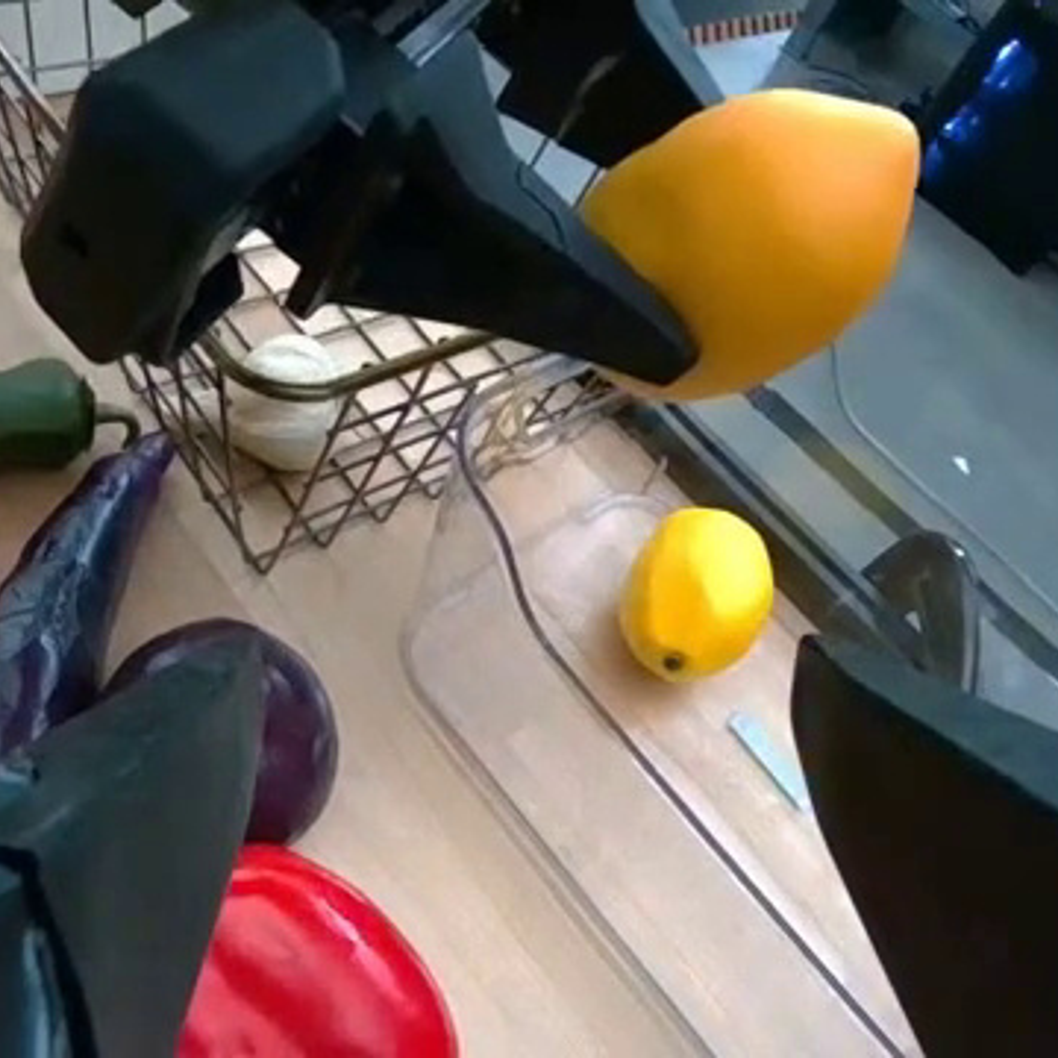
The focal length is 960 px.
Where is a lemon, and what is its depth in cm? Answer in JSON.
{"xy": [695, 603], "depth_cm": 33.2}
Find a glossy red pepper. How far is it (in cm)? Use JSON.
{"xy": [315, 985], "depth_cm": 20.6}
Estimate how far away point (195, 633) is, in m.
0.270
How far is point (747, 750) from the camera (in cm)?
35.3
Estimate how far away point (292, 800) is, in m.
0.252
